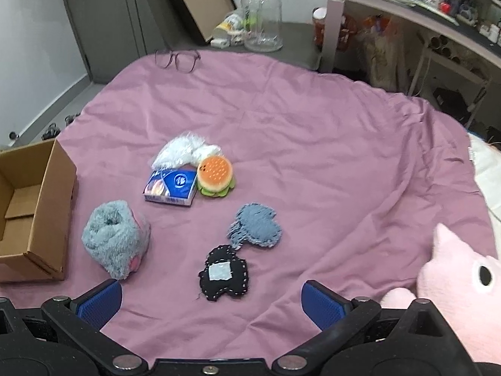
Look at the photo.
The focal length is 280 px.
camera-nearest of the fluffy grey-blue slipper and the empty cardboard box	The fluffy grey-blue slipper
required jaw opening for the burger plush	2.0 inches
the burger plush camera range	15.1 inches
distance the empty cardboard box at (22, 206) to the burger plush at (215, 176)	13.8 inches
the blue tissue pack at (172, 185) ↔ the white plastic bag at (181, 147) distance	2.7 inches
